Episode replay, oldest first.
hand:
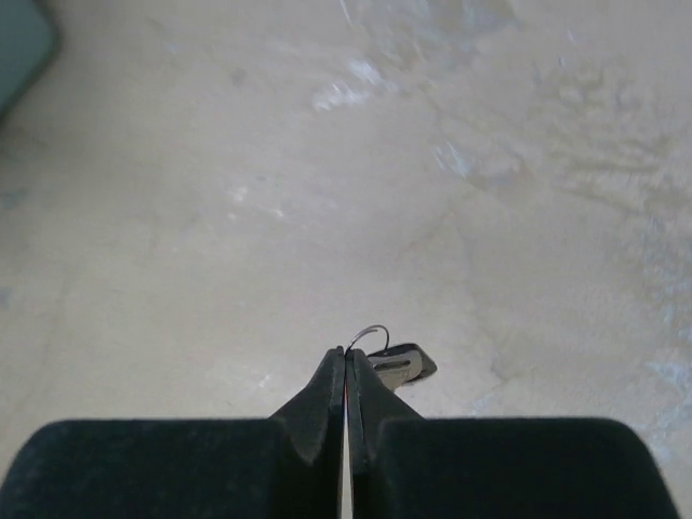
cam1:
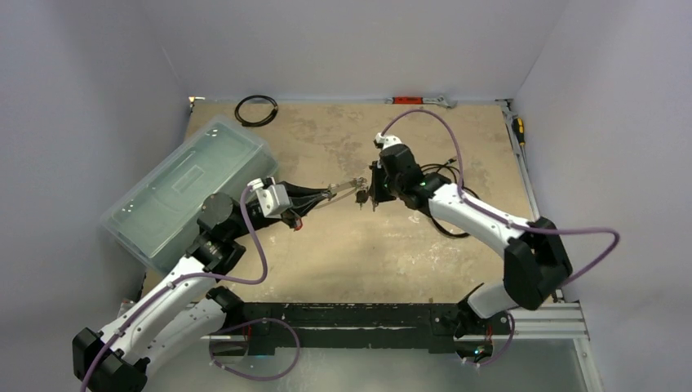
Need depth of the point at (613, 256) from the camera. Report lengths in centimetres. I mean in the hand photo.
approximately 23.4 cm
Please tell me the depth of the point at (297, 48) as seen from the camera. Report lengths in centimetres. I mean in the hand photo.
approximately 27.8 cm
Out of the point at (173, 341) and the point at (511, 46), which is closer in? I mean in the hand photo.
the point at (511, 46)
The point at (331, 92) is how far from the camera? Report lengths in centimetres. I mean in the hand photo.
approximately 27.3 cm
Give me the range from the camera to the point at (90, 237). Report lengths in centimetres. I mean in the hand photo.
approximately 31.8 cm
